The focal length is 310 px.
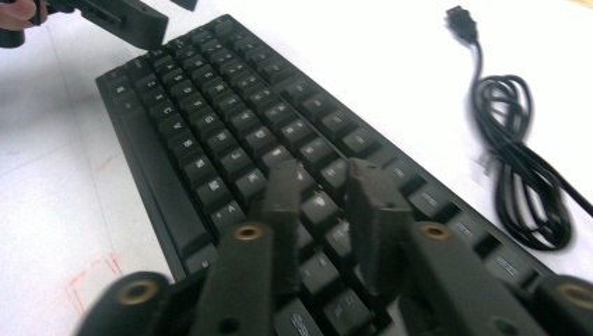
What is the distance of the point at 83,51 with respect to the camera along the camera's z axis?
30.3cm

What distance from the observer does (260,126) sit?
0.598ft

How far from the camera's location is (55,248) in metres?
0.173

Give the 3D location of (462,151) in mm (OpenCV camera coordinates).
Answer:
(98, -9, 179)

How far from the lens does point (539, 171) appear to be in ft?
0.474

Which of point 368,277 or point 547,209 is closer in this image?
point 368,277

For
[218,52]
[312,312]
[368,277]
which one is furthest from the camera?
[218,52]

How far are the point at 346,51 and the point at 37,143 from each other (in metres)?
0.251

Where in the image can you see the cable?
(522, 174)

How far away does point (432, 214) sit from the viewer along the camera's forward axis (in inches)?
5.23

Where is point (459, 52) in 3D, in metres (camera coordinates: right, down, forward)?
(0.126, -0.089, 0.233)

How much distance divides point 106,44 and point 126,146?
0.578ft

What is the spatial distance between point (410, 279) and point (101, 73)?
1.013 feet

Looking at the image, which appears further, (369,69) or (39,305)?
(369,69)

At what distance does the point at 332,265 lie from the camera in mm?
127

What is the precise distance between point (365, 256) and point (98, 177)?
0.193 metres

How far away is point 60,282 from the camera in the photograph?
16.0 cm

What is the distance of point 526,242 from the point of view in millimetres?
136
